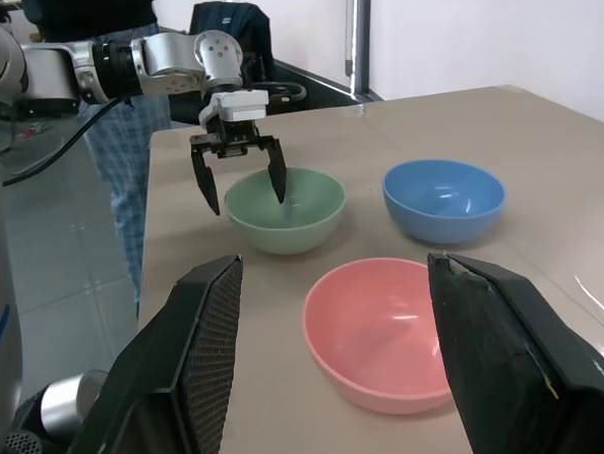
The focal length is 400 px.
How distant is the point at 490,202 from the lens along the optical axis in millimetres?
429

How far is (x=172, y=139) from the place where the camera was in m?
0.720

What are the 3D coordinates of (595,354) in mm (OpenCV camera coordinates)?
(45, 20, 61)

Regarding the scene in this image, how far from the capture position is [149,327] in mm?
68

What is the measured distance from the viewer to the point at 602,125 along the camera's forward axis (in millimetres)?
697

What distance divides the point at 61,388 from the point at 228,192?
27.6 centimetres

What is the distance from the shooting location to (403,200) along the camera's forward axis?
472 mm

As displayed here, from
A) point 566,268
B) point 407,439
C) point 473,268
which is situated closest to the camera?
point 473,268

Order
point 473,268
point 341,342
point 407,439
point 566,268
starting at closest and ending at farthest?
point 473,268
point 407,439
point 341,342
point 566,268

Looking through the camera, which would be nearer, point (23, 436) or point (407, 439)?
point (407, 439)

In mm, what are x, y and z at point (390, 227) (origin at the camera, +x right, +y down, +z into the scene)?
(103, 1, 466)

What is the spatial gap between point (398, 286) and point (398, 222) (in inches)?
4.07

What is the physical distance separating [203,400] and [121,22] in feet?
3.338

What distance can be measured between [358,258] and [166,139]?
0.467 m

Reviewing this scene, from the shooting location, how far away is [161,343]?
0.064 m

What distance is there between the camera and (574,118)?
2.389 feet

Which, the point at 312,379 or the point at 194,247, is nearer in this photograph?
the point at 312,379

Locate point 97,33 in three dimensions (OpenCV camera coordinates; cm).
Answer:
(-45.2, -42.8, 86.9)

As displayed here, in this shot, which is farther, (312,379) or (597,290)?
(597,290)

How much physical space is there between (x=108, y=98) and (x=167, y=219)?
0.504 ft

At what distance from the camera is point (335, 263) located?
16.56 inches

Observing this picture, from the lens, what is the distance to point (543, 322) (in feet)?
0.214

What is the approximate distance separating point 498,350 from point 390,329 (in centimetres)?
28.4
